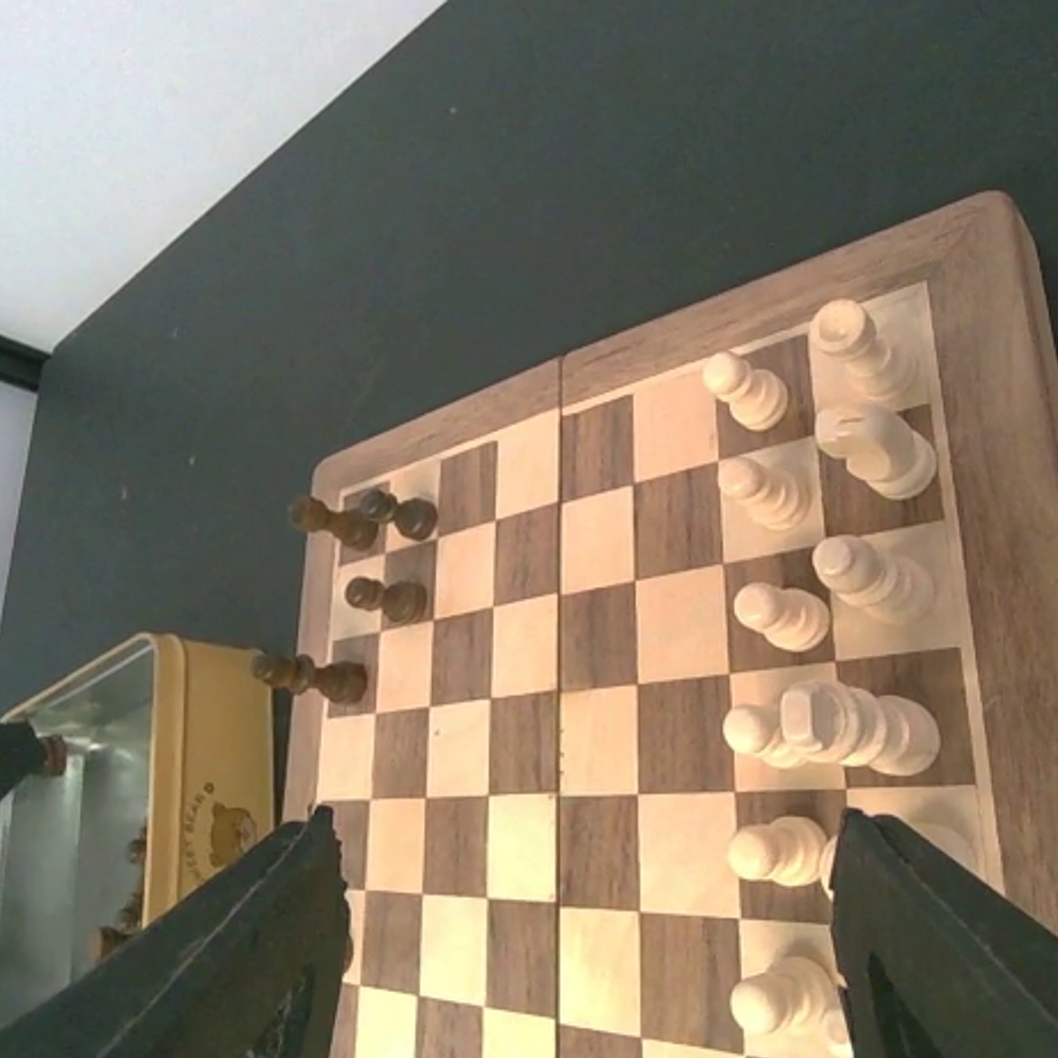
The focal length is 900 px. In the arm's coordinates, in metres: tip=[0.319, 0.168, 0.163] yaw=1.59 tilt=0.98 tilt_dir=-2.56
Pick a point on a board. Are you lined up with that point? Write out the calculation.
Board: pixel (533, 781)
Going straight down, the gripper lands at: (993, 860)
Offset right in the picture ≈ -0.123 m
Offset up in the picture ≈ 0.022 m
Picture right, in the arm's axes = (cos(yaw), sin(yaw)) = (cos(1.59), sin(1.59)) = (-0.019, 1.000)
Picture up, in the arm's axes = (-sin(yaw), cos(yaw)) = (-1.000, -0.019)
Move = offset right × picture right + offset up × picture up = -0.123 × (-0.019, 1.000) + 0.022 × (-1.000, -0.019) = (-0.020, -0.123) m
New position = tip + move = (0.319, 0.168) + (-0.020, -0.123) = (0.299, 0.045) m
Distance to move = √((-0.020)² + (-0.123)²) = 0.125 m
Lined up (within 0.02 m)? 0.125 ≥ 0.02, so no
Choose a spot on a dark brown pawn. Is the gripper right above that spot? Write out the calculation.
Dark brown pawn: pixel (349, 526)
Going straight down, the gripper lands at: (993, 860)
Offset right in the picture ≈ -0.207 m
Offset up in the picture ≈ 0.121 m
Picture right, in the arm's axes = (cos(yaw), sin(yaw)) = (cos(1.59), sin(1.59)) = (-0.019, 1.000)
Picture up, in the arm's axes = (-sin(yaw), cos(yaw)) = (-1.000, -0.019)
Move = offset right × picture right + offset up × picture up = -0.207 × (-0.019, 1.000) + 0.121 × (-1.000, -0.019) = (-0.117, -0.209) m
New position = tip + move = (0.319, 0.168) + (-0.117, -0.209) = (0.202, -0.041) m
Distance to move = √((-0.117)² + (-0.209)²) = 0.240 m
Lined up (within 0.02 m)? 0.240 ≥ 0.02, so no
